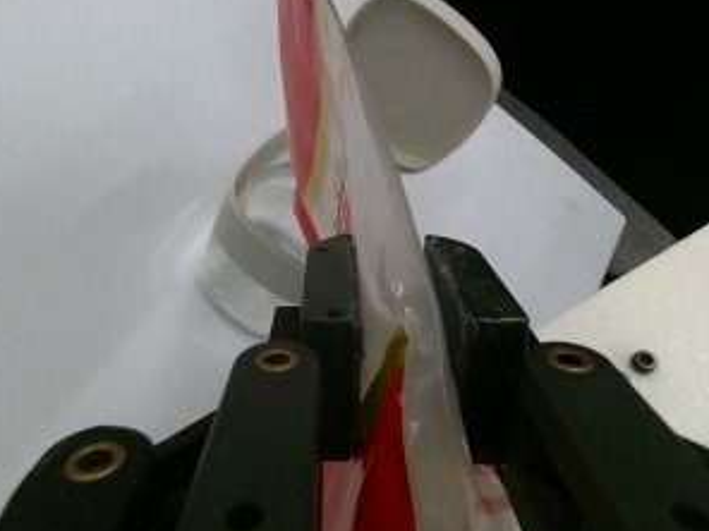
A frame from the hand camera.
1. Locate the jar and estimate the distance from the camera (meters).
(247, 242), 0.231 m
